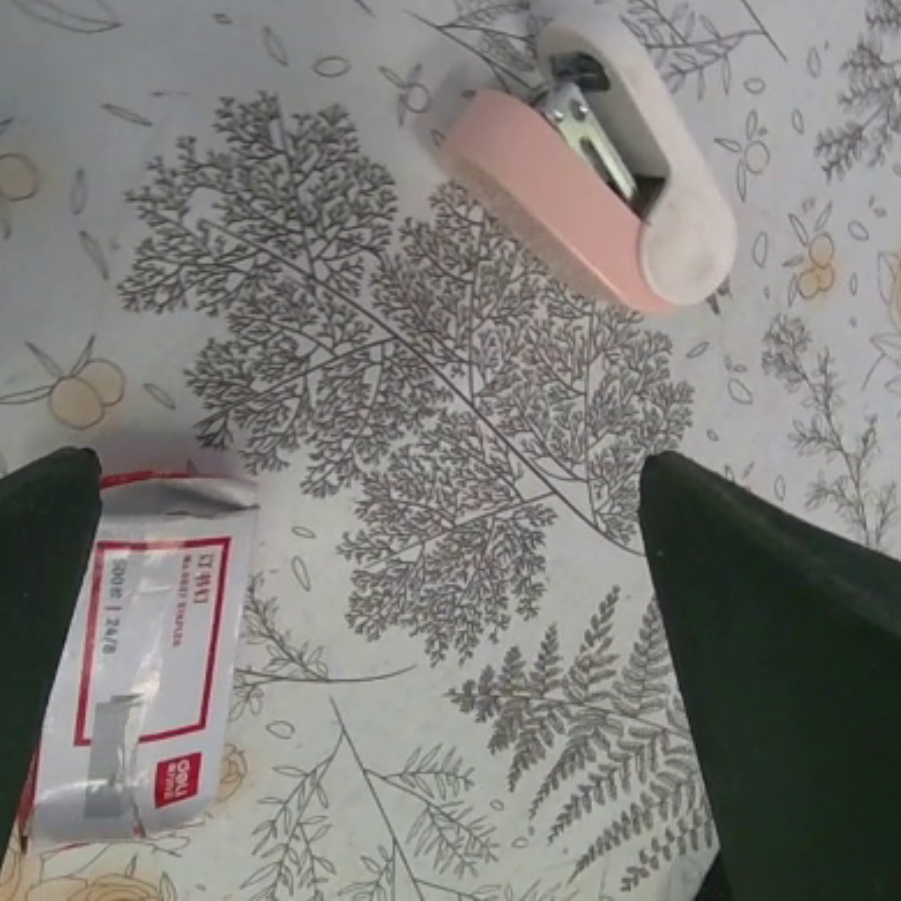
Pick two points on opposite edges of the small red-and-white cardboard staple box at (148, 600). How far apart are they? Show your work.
True size ≈ 7.3 cm
Endpoints: (112, 839), (168, 471)
Size in the image = √((168 − 112)² + (839 − 471)²) = 372 px
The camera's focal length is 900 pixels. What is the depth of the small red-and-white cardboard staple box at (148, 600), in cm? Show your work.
Depth = focal length × true size ÷ size in the image = 900 × 7.3 ÷ 372 = 17.7 cm
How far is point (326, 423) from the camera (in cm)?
19.7
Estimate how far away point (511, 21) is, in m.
0.195
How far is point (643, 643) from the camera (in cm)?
25.0
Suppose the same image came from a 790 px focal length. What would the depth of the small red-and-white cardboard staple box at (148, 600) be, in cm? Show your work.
Depth = focal length × true size ÷ size in the image = 790 × 7.3 ÷ 372 = 15.5 cm
